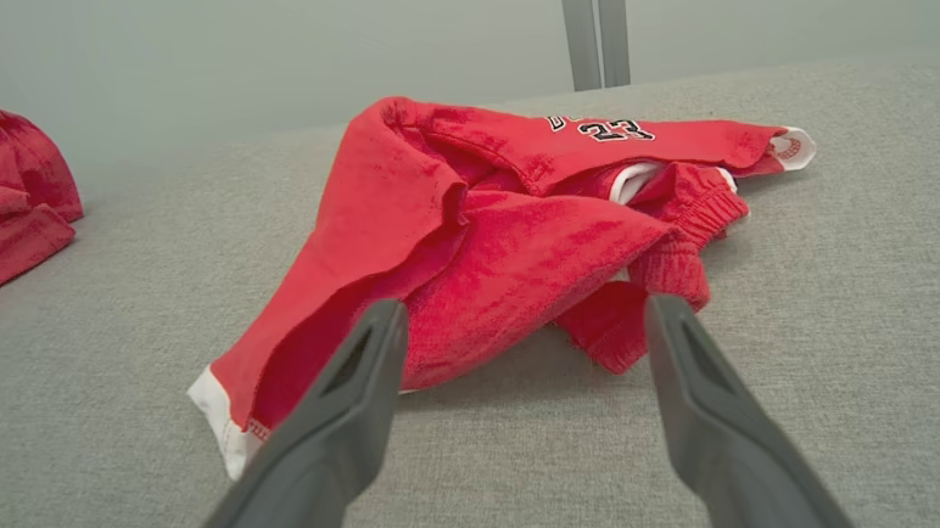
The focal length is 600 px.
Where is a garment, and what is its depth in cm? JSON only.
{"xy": [482, 234], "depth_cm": 23.5}
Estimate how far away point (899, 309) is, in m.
0.238
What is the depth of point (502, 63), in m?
0.789
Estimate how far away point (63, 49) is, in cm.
85.6
